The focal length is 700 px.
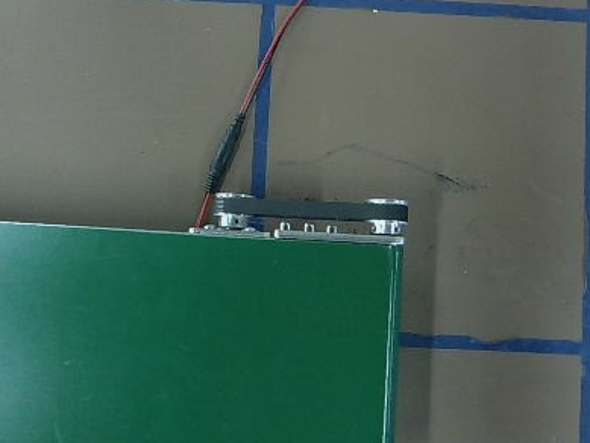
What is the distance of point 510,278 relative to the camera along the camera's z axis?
0.50 meters

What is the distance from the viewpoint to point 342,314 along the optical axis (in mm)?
419

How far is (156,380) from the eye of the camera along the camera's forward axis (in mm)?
411

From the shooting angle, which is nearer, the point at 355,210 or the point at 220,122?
the point at 355,210

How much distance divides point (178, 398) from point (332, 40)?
0.27 metres

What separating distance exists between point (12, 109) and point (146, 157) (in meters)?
0.10

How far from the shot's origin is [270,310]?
1.367ft

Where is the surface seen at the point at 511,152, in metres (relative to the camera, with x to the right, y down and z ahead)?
(0.154, -0.049, 0.502)

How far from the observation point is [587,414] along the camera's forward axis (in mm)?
494

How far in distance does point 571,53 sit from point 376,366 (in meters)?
0.27

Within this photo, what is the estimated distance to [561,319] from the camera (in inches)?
19.57

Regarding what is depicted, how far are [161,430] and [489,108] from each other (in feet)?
1.02

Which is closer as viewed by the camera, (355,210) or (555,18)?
(355,210)

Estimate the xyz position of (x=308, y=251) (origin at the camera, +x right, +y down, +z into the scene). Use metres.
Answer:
(0.008, 0.018, 0.419)

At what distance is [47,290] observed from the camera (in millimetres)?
412

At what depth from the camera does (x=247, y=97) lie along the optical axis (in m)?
0.49

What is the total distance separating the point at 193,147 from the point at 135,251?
0.342 ft

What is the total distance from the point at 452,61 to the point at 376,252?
16.9cm

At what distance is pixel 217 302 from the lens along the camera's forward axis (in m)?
0.42

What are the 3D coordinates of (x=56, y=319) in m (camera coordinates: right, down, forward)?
(-0.141, 0.058, 0.411)

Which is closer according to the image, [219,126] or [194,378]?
[194,378]
